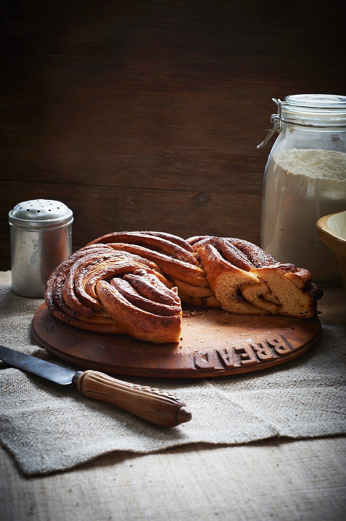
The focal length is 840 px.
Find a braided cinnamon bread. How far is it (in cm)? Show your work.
Position in the image: (169, 277)
Opposite edges: (47, 287), (309, 279)
Size in pixels = √((309 − 47)² + (287 − 279)²) = 262 px
True size ≈ 26.8 cm
Distance = focal length × true size ÷ size in pixels = 840 × 26.8 ÷ 262 = 85.9 cm
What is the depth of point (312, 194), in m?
0.95
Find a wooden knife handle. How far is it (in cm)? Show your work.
Position in the image: (134, 398)
Opposite edges: (74, 377), (190, 417)
Size in pixels = √((190 − 74)² + (417 − 377)²) = 123 px
True size ≈ 10.3 cm
Distance = focal length × true size ÷ size in pixels = 840 × 10.3 ÷ 123 = 70.3 cm
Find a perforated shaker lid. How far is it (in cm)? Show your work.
Position in the image: (40, 214)
Opposite edges: (8, 215), (73, 214)
Size in pixels = √((73 − 8)² + (215 − 214)²) = 65 px
True size ≈ 7.1 cm
Distance = focal length × true size ÷ size in pixels = 840 × 7.1 ÷ 65 = 91.8 cm
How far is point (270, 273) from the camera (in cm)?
85.0
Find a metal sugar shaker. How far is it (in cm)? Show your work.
Position in the image: (38, 244)
Opposite edges: (26, 296), (48, 201)
Size in pixels = √((48 − 26)² + (296 − 201)²) = 98 px
True size ≈ 10.8 cm
Distance = focal length × true size ÷ size in pixels = 840 × 10.8 ÷ 98 = 92.6 cm
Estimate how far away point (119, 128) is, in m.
1.19
